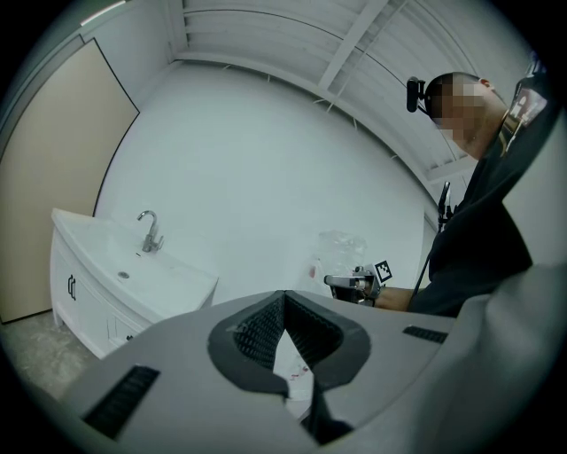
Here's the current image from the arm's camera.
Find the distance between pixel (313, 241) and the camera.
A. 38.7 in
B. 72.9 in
A.
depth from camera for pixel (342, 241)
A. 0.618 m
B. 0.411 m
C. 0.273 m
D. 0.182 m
A.
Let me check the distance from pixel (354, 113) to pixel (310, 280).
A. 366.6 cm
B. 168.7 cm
B.
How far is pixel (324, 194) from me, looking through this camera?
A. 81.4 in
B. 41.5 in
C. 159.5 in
B.
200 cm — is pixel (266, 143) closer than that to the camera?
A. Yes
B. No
A.
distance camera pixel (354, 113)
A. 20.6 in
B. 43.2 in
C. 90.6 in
B.
